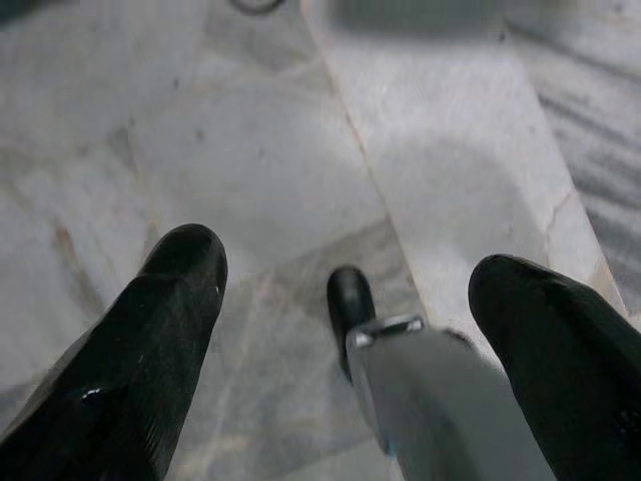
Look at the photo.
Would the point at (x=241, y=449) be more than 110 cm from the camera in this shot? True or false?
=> False.
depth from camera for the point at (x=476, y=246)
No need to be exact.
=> 65 cm.
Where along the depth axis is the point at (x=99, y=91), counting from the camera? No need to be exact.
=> 66 cm.
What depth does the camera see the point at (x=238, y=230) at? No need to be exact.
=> 65 cm.
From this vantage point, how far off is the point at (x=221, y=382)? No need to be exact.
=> 65 cm.
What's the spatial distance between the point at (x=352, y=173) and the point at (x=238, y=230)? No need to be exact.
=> 20 cm.
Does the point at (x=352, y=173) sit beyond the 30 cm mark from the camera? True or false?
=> True.
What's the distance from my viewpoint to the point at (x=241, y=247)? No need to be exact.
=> 65 cm.
